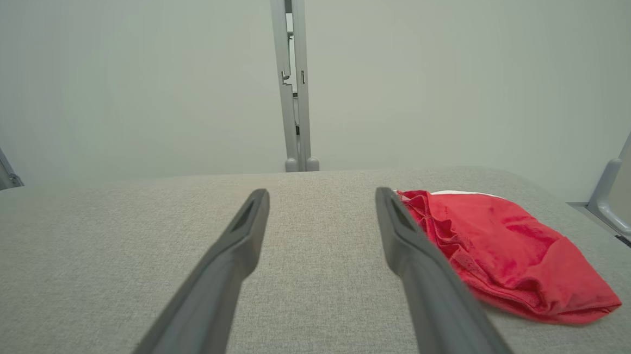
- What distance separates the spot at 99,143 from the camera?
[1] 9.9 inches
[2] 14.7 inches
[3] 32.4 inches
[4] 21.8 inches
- [3]
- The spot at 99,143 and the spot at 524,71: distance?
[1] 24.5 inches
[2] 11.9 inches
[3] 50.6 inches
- [3]
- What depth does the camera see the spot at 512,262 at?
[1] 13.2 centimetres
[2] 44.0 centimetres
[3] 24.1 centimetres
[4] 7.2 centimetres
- [3]
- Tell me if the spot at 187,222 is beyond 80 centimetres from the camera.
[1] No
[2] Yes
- [1]
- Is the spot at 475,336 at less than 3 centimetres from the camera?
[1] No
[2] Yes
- [1]
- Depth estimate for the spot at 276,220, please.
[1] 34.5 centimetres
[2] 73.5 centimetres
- [1]
